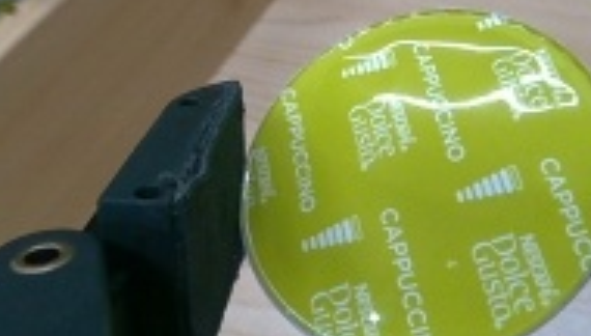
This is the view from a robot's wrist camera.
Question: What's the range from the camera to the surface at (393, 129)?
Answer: The depth is 3.2 in.

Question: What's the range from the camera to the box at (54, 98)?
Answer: The depth is 8.2 in.

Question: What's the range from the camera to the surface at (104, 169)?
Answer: The depth is 9.3 in.

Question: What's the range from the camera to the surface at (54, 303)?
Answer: The depth is 2.5 in.

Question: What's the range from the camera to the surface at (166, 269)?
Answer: The depth is 2.9 in.

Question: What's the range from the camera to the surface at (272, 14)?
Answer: The depth is 11.4 in.

